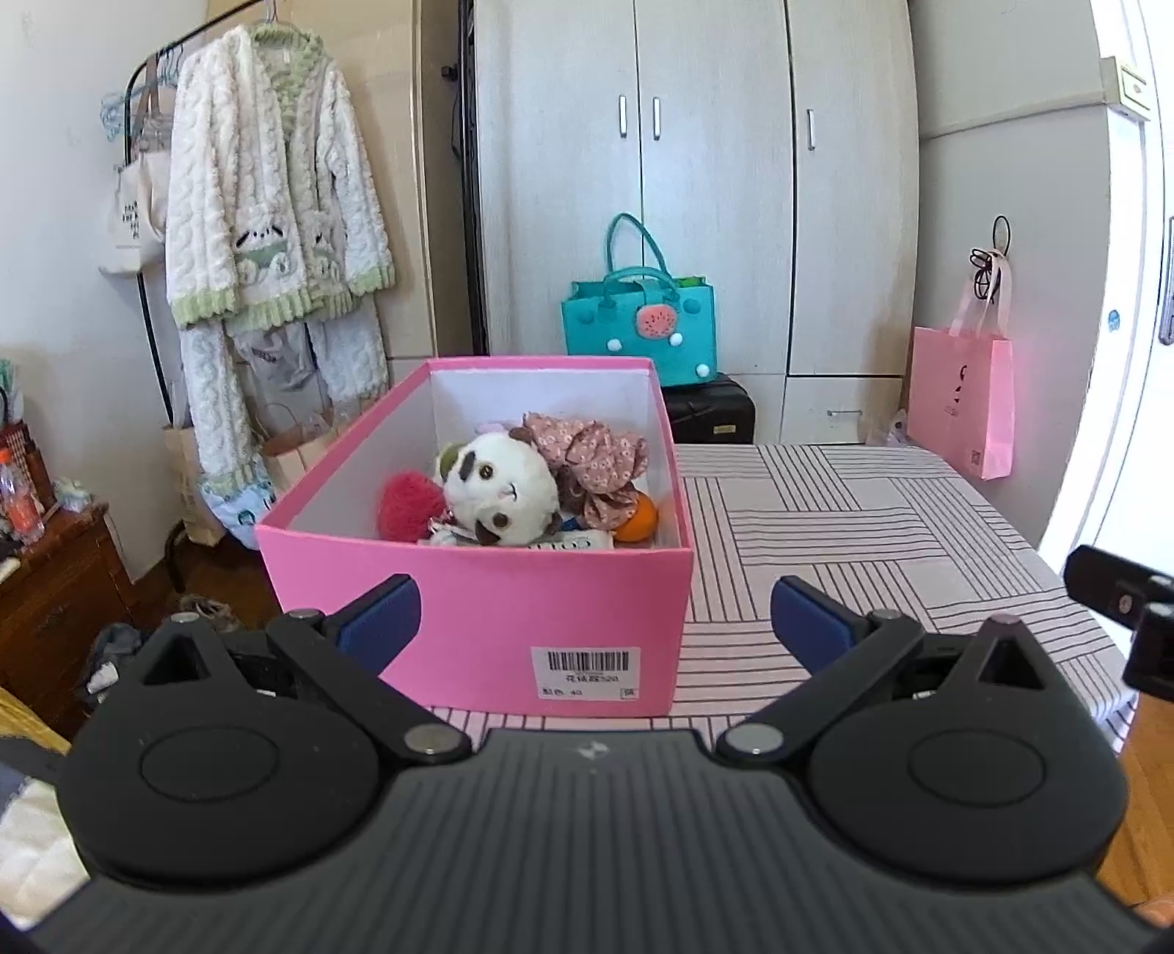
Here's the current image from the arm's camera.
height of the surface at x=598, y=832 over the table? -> 7.2 inches
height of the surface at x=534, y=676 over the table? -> 1.4 inches
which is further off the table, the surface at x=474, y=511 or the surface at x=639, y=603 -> the surface at x=639, y=603
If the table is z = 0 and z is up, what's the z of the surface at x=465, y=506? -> 2.5 inches
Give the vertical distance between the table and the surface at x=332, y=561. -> 4.0 inches
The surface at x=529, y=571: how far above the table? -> 4.0 inches
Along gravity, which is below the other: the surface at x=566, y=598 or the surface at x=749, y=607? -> the surface at x=749, y=607
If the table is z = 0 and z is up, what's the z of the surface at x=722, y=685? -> 0.0 inches
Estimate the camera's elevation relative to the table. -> 9.3 inches
